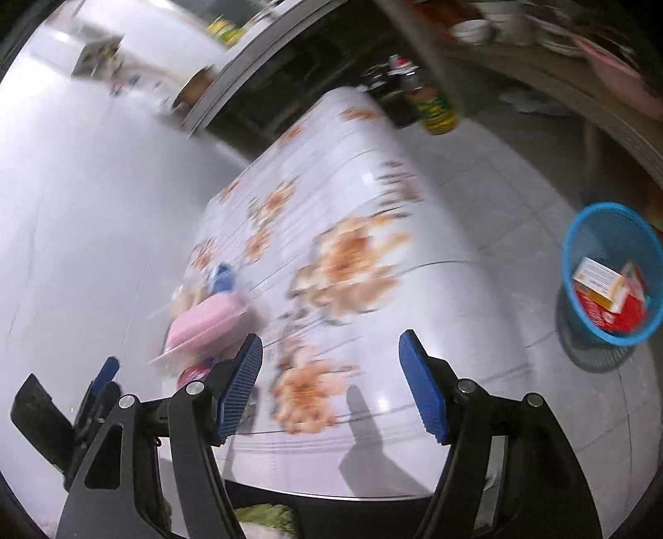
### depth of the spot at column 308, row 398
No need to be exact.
Roughly 195 millimeters from the viewpoint.

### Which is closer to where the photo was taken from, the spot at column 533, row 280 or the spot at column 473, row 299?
The spot at column 473, row 299.

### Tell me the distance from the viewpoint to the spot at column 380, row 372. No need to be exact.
Looks like 163 millimeters.

